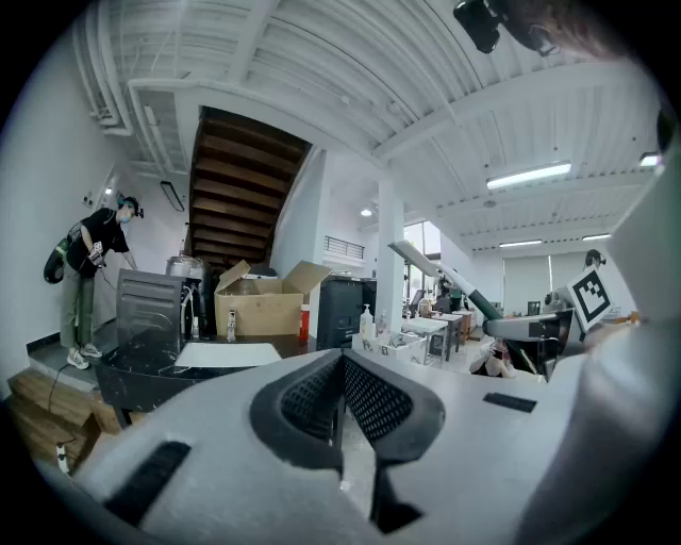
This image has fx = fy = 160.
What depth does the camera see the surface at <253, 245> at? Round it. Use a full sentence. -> The range from the camera to the surface at <253, 245> is 2.56m.
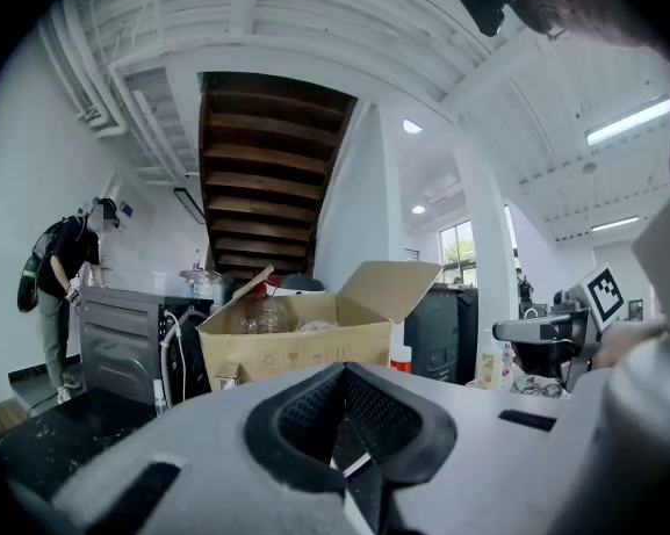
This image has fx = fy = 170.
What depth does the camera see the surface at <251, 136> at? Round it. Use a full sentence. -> The range from the camera to the surface at <251, 136> is 1.29m.
